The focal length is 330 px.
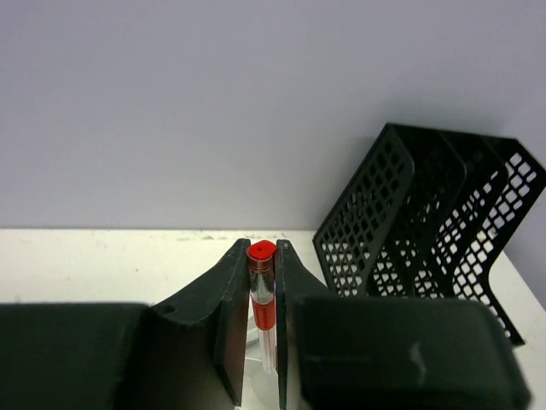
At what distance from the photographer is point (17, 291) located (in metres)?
0.428

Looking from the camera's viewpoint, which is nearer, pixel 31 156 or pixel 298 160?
pixel 31 156

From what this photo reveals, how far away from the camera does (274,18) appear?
32.2 cm

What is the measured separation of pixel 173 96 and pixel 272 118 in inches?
4.75

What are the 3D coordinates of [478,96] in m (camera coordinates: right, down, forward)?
(0.280, -0.156, 0.455)

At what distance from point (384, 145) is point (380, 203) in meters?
0.077

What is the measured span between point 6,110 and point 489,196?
0.602 m

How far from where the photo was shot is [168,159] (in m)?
0.435

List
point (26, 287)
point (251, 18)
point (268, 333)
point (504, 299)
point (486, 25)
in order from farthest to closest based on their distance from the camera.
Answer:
point (504, 299)
point (26, 287)
point (486, 25)
point (251, 18)
point (268, 333)

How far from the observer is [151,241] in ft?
1.732

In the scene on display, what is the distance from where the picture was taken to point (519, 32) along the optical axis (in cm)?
39.1

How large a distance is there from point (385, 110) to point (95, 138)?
365 millimetres

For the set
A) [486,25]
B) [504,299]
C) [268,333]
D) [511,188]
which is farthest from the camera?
[504,299]

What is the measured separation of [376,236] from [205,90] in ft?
0.923

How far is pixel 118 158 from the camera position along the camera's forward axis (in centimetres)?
41.7

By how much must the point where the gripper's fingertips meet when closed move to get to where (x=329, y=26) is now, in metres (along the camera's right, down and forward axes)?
(0.062, -0.204, 0.190)

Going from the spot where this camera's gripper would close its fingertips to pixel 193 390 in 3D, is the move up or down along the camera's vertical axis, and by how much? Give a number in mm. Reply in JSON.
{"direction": "down", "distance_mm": 17}

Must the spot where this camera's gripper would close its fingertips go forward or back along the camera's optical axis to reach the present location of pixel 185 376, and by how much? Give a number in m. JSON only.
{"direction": "back", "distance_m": 0.094}

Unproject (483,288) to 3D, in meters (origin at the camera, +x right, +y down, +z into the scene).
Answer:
(0.355, 0.135, 0.563)

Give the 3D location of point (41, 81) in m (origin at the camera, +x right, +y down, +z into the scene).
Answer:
(-0.231, -0.126, 0.325)

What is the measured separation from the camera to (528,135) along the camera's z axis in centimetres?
54.5

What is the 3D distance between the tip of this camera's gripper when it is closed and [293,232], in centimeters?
47.6

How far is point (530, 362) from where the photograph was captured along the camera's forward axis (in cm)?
59.0

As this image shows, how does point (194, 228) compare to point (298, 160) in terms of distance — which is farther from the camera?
point (194, 228)

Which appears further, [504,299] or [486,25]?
[504,299]

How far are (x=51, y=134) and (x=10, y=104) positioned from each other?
0.046 meters

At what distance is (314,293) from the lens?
0.280ft
